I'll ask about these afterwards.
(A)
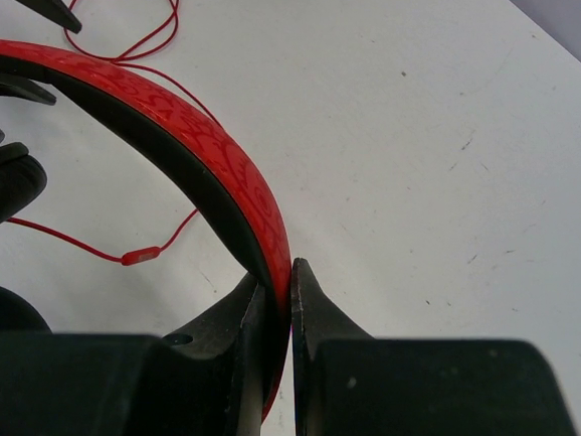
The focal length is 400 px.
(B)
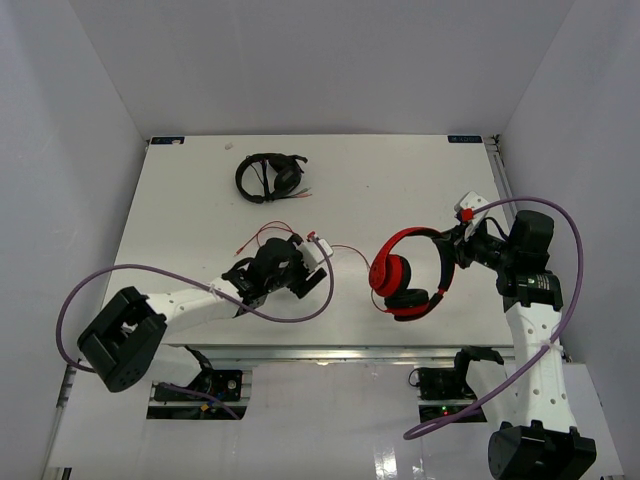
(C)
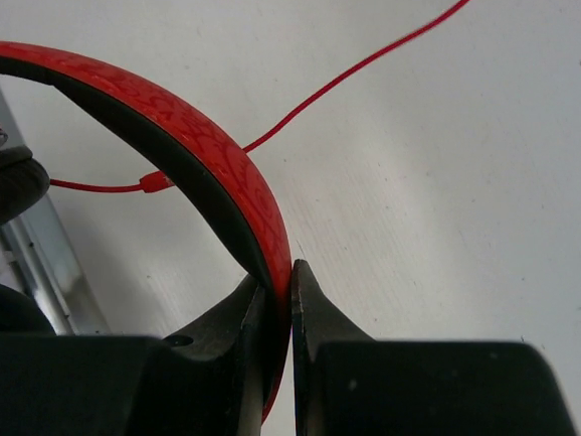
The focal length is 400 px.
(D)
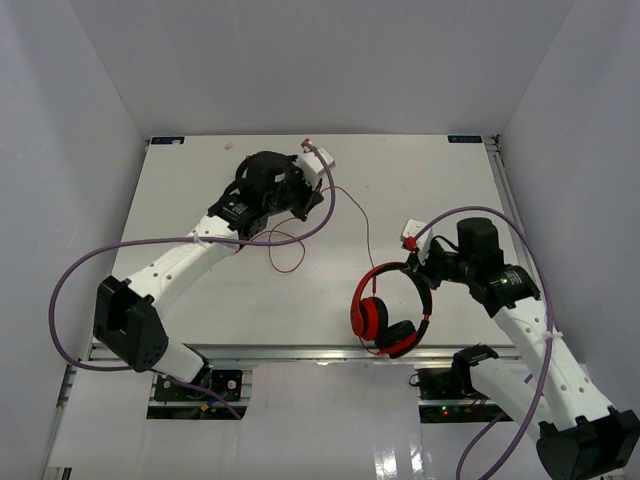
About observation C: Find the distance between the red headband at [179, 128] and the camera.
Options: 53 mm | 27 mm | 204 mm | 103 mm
103 mm
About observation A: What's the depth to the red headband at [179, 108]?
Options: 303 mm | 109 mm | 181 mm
109 mm
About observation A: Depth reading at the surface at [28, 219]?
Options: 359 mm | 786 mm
359 mm
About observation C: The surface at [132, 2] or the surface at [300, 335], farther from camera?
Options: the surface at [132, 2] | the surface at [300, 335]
the surface at [132, 2]
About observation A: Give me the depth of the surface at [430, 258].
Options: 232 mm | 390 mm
390 mm
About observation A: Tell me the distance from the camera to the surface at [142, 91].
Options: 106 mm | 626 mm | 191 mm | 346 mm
106 mm
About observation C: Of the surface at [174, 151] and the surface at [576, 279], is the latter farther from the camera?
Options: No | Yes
Yes
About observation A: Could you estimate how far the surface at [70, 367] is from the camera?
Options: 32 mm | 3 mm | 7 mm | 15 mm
32 mm
